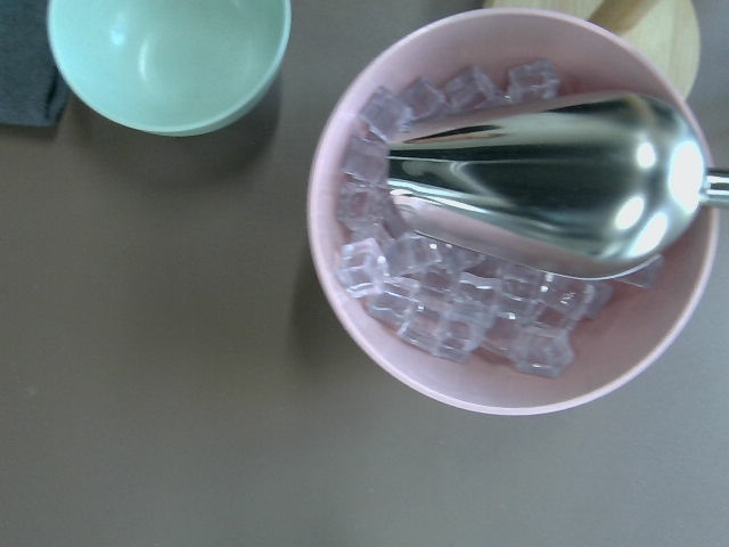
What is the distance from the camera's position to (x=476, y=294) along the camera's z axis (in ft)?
0.95

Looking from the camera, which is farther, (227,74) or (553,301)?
(227,74)

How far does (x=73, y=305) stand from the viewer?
1.101 feet

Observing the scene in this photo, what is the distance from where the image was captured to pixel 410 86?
11.12 inches

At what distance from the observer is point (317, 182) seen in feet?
0.86

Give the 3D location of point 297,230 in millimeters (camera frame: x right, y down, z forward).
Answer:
(-44, -27, 343)

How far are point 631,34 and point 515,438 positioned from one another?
279 mm

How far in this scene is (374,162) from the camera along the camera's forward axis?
280 millimetres

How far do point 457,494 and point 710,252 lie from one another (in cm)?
20.3

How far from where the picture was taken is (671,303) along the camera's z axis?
10.53 inches

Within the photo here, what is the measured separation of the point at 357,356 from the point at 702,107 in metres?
0.29

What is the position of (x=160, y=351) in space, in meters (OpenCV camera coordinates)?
(-0.131, 0.051, 0.336)

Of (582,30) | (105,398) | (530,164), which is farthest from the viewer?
(105,398)

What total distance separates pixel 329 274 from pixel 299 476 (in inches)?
5.86

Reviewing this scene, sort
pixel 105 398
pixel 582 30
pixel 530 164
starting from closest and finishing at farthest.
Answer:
pixel 530 164 → pixel 582 30 → pixel 105 398

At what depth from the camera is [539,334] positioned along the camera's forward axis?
11.42 inches

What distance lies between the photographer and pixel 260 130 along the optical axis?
1.135 feet

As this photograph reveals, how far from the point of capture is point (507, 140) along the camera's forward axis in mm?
250

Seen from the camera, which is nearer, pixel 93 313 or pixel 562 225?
pixel 562 225

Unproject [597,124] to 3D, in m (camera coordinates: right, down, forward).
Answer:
(0.105, -0.067, 0.239)

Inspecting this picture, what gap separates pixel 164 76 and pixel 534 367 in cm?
28.9

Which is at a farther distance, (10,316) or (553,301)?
(10,316)
